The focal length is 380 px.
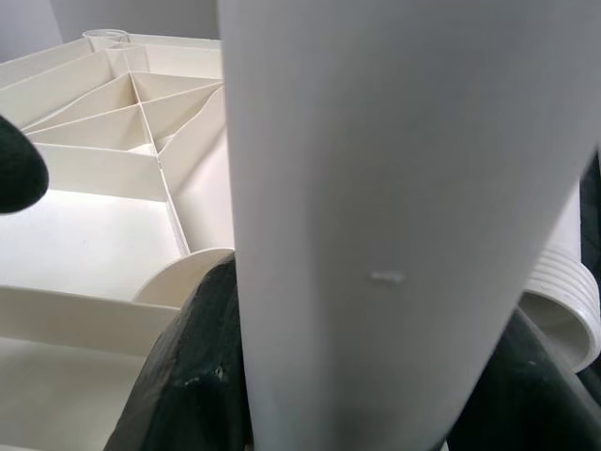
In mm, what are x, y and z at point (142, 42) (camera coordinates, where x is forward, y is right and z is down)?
(427, -178, -199)

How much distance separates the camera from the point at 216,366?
0.175 ft

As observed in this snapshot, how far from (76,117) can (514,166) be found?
30.7 centimetres

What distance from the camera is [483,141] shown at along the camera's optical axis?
0.139 ft

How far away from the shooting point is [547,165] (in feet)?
0.15

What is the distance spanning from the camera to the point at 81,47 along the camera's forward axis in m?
0.41

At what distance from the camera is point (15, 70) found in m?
0.31

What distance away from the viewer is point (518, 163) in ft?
0.15

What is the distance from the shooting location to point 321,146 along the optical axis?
0.04 metres

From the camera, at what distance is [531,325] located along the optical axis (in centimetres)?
6.1

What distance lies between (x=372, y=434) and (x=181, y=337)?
3.2cm

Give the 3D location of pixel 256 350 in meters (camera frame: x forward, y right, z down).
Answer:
(0.056, -0.006, 0.019)

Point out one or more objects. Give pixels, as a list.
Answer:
- tube (394, 235)

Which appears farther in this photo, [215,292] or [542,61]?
[215,292]

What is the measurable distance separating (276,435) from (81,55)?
44.2cm

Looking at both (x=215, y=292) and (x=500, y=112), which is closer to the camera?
(x=500, y=112)
